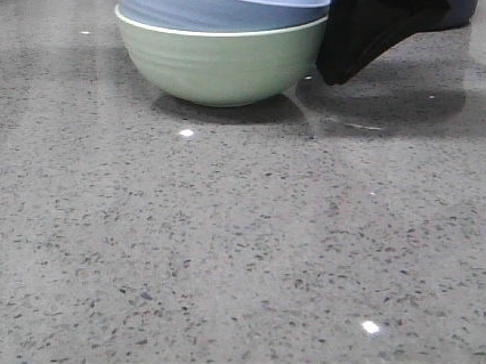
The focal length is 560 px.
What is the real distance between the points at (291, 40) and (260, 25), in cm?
2.0
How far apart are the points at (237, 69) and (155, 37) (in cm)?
4.7
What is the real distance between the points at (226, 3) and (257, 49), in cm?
3.0
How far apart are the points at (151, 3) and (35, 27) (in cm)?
52.5
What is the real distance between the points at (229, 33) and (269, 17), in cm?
2.2
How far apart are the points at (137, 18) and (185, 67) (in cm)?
3.8
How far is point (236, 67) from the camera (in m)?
0.300
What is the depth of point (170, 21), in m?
0.293
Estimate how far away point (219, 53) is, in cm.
29.4
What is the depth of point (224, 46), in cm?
29.2
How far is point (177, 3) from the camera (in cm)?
28.7
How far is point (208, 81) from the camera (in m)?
0.307
